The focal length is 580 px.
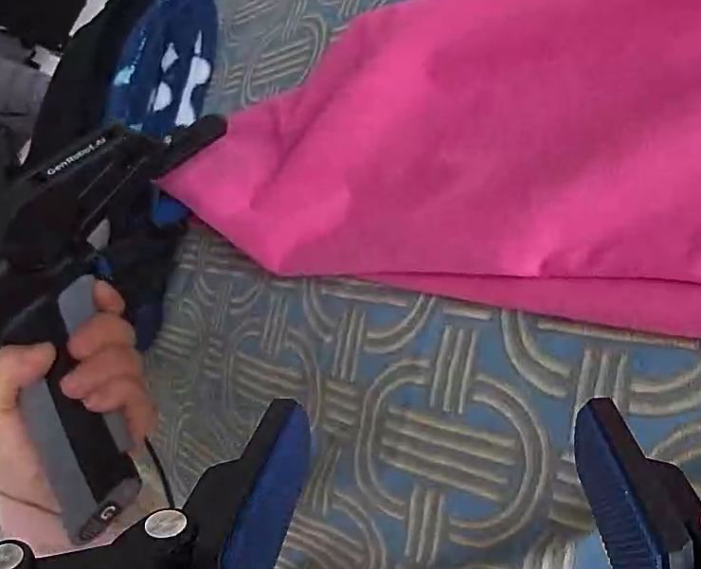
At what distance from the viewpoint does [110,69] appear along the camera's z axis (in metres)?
0.383

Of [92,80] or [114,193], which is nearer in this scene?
[114,193]

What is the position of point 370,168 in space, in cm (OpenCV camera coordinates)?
(0.8, -4.9, 24.6)

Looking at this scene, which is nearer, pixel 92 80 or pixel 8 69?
pixel 92 80

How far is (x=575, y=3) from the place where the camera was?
0.176m

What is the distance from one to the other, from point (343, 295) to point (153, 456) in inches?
8.64

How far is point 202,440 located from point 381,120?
22.2 cm

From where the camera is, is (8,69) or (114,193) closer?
(114,193)

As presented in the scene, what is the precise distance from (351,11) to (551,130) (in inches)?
7.60

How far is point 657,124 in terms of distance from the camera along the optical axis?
15.3 cm

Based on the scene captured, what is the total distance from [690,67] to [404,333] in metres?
0.147

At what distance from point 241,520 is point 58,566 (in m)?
0.032

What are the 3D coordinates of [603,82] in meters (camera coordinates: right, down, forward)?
(0.082, -0.066, 0.170)

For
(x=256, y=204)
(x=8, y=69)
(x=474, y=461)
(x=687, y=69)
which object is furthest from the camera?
(x=8, y=69)

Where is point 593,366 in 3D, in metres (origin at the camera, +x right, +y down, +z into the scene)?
(0.076, 0.027, 0.173)

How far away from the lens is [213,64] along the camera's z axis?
427mm

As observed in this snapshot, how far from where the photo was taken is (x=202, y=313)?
0.364 m

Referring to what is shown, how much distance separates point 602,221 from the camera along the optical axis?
167mm

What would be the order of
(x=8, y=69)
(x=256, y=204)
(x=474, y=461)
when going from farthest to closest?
(x=8, y=69), (x=256, y=204), (x=474, y=461)

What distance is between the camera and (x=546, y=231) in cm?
18.2

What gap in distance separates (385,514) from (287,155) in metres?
0.173

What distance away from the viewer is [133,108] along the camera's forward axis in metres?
0.382

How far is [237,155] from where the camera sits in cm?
30.2
